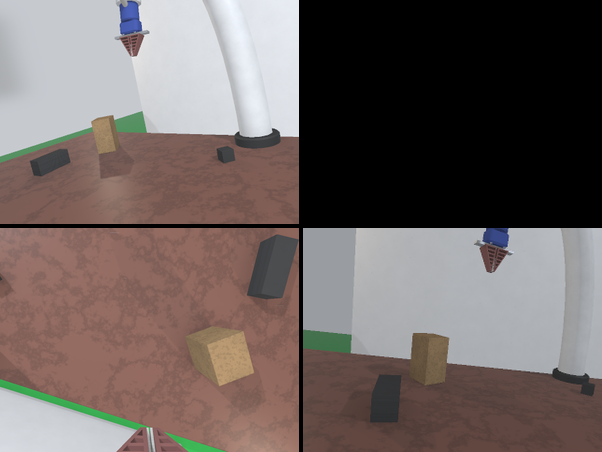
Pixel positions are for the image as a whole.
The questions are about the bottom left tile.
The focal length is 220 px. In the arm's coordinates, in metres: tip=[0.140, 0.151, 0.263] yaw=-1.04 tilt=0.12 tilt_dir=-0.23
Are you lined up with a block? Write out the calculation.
Block: pixel (272, 267)
Spot straight below the gripper: (128, 357)
Offset right in the image ≈ 0.214 m
Offset up in the image ≈ 0.145 m
Image right, in the arm's axes = (cos(yaw), sin(yaw)) = (cos(-1.04), sin(-1.04)) = (0.506, -0.862)
Image up, in the arm's axes = (-sin(yaw), cos(yaw)) = (0.862, 0.506)
Move = offset right * image right + offset up * image up = 0.214 * (0.506, -0.862) + 0.145 * (0.862, 0.506) = (0.233, -0.111) m
Target = tip + move = (0.140, 0.151) + (0.233, -0.111) = (0.373, 0.040) m
Distance to move = sqrt(0.233^2 + (-0.111)^2) = 0.258 m
Lined up (within 0.02 m)? 0.258 >= 0.02, so no
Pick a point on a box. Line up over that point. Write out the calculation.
Box: pixel (220, 354)
Spot straight below the gripper: (128, 357)
Offset right in the image ≈ 0.115 m
Offset up in the image ≈ 0.023 m
Image right, in the arm's axes = (cos(yaw), sin(yaw)) = (cos(-1.04), sin(-1.04)) = (0.506, -0.862)
Image up, in the arm's axes = (-sin(yaw), cos(yaw)) = (0.862, 0.506)
Move = offset right * image right + offset up * image up = 0.115 * (0.506, -0.862) + 0.023 * (0.862, 0.506) = (0.078, -0.087) m
Target = tip + move = (0.140, 0.151) + (0.078, -0.087) = (0.218, 0.064) m
Distance to move = sqrt(0.078^2 + (-0.087)^2) = 0.117 m
Lined up before the move (within 0.02 m)? 0.117 >= 0.02, so no
